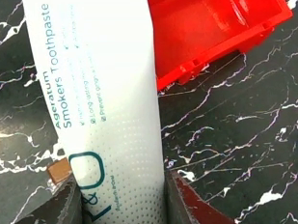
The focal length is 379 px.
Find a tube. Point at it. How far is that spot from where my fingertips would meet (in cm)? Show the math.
Where the fingertips would meet: pixel (129, 180), depth ≈ 14.9 cm
Tube: pixel (96, 89), depth ≈ 11.2 cm
Ahead = object depth - fingertip depth = 11.2 - 14.9 = -3.7 cm
Right of the fingertips ≈ -0.9 cm
Down from the fingertips ≈ -3.2 cm
Distance = sqrt(ahead^2 + right^2 + down^2) = sqrt((-3.7)^2 + (-0.9)^2 + (-3.2)^2) = 5.0 cm
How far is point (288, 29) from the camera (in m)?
0.492
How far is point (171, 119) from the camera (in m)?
0.464
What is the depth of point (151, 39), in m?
0.123
